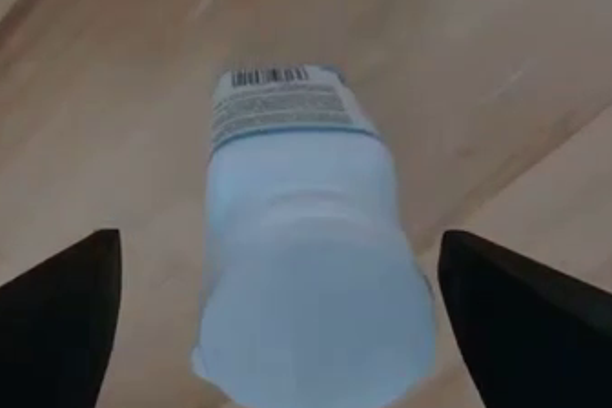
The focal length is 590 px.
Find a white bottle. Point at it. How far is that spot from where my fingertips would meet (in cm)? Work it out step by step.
Where the fingertips would meet: pixel (290, 259), depth ≈ 11.0 cm
White bottle: pixel (314, 350), depth ≈ 9.7 cm
Ahead = object depth - fingertip depth = 9.7 - 11.0 = -1.3 cm
Right of the fingertips ≈ 0.3 cm
Down from the fingertips ≈ 1.3 cm
Distance = √(ahead² + right² + down²) = √((-1.3)² + 0.3² + 1.3²) = 1.9 cm
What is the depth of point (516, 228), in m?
0.18
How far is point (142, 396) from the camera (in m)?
0.21
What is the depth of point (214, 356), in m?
0.10
